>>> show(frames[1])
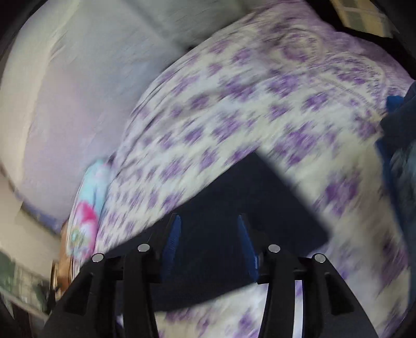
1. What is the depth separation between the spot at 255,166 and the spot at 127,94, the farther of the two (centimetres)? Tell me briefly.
About 21.8 centimeters further away.
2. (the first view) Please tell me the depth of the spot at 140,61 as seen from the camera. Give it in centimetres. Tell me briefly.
Close to 35.4 centimeters.
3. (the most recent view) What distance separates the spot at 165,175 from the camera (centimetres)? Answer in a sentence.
That's 36.0 centimeters.
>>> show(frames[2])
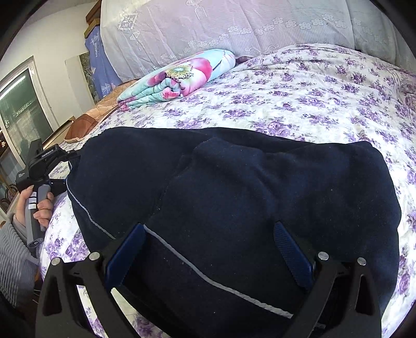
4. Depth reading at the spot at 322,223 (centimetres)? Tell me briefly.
About 9.3 centimeters.
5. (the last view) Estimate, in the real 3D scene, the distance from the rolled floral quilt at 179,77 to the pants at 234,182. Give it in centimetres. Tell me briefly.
roughly 42.0 centimeters
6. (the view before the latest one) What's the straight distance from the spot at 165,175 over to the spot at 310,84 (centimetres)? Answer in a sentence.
I get 36.2 centimeters.
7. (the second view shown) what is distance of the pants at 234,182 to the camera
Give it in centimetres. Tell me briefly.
Somewhere near 13.1 centimeters.
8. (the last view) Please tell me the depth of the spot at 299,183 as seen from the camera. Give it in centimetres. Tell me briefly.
Roughly 11.7 centimeters.
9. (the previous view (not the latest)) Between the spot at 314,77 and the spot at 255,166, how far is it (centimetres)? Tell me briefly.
Roughly 22.2 centimeters in a straight line.
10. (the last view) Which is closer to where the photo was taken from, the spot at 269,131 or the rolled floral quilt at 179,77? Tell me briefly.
Looks like the spot at 269,131.
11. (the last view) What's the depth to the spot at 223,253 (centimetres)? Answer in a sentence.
It's about 10.2 centimeters away.
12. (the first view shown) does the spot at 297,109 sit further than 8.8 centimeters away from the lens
Yes.
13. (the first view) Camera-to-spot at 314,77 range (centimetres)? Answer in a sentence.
It's roughly 21.2 centimeters from the lens.
